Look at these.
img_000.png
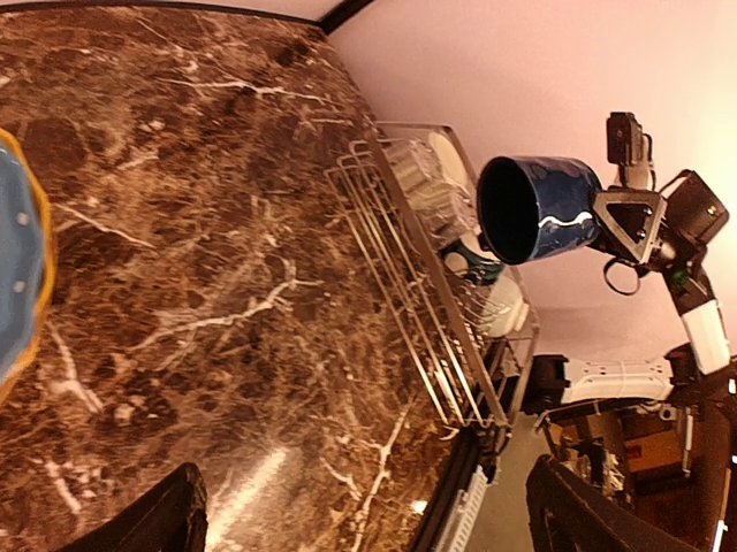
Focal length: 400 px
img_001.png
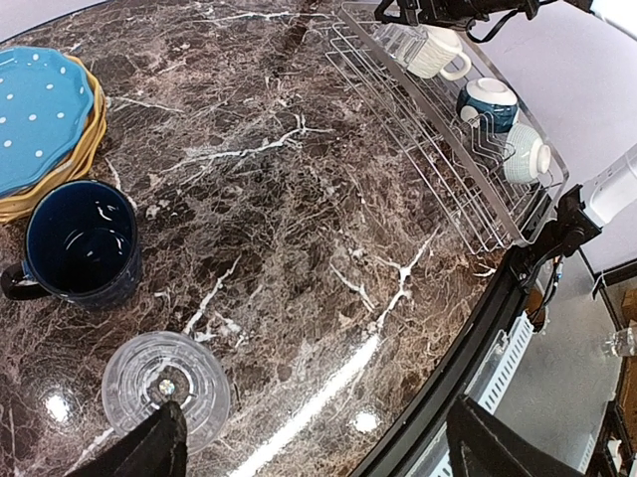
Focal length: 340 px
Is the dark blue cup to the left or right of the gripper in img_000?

right

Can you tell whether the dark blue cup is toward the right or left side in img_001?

left

